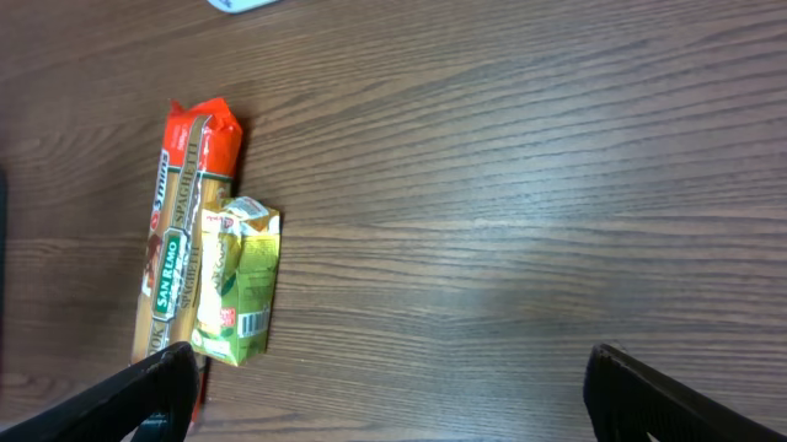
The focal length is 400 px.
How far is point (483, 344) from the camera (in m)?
0.30
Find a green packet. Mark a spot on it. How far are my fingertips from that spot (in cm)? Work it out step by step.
Where the fingertips would meet: pixel (389, 365), depth ≈ 9.5 cm
Green packet: pixel (241, 222), depth ≈ 32.9 cm
Ahead = object depth − fingertip depth = 32.9 − 9.5 = 23.4 cm
Right of the fingertips ≈ -12.2 cm
Down from the fingertips ≈ -3.2 cm
Distance = √(ahead² + right² + down²) = √(23.4² + (-12.2)² + (-3.2)²) = 26.6 cm
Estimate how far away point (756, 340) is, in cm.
24.4
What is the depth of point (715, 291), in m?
0.25
